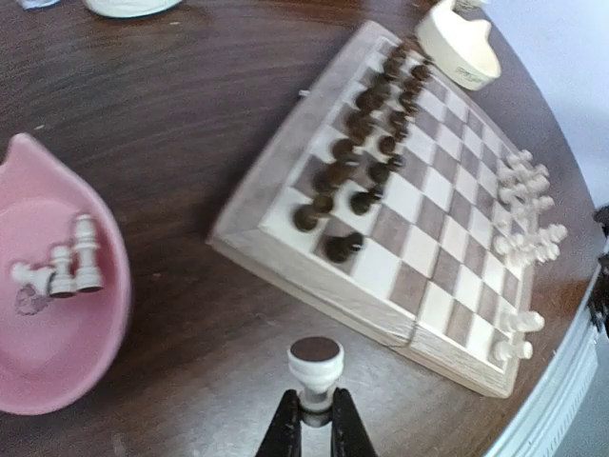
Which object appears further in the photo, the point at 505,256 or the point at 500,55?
the point at 500,55

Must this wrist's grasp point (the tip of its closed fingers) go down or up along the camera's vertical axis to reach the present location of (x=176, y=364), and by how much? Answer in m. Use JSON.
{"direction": "down", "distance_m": 0.020}

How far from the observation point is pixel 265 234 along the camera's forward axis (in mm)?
181

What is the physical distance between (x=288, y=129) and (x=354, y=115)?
5.4 centimetres

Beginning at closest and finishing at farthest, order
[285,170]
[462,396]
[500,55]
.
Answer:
1. [285,170]
2. [462,396]
3. [500,55]

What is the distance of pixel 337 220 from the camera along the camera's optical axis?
0.663ft

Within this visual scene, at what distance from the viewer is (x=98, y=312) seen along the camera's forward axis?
14.0cm

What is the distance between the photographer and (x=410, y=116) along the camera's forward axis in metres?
0.237

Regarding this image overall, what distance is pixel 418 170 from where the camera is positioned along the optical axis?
0.244 meters

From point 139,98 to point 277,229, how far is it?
14.2 centimetres

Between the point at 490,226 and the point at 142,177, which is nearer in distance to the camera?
the point at 142,177

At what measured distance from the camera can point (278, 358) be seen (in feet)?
0.624

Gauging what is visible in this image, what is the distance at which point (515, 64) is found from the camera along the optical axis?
1.671 feet

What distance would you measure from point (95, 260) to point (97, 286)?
15 mm

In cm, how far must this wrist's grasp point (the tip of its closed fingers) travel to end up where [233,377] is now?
10.1

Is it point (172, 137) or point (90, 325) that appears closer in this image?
point (90, 325)

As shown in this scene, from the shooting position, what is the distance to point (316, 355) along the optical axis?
0.272 ft

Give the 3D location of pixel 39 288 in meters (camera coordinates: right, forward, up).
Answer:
(-0.149, 0.129, -0.028)

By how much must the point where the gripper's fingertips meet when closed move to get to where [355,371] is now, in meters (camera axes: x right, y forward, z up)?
(0.028, 0.115, -0.040)

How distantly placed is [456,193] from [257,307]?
7.48 inches

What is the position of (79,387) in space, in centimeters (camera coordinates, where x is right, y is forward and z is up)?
(-10.8, 11.0, -6.9)

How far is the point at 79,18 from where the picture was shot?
18.5 cm

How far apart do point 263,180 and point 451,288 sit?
0.160 metres

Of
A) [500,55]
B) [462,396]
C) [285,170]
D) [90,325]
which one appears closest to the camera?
[90,325]

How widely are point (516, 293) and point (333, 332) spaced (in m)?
0.192

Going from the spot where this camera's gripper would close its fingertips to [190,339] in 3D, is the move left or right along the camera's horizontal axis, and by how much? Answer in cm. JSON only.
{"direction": "left", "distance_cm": 7.3}

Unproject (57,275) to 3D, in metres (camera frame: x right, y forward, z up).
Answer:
(-0.137, 0.134, -0.020)
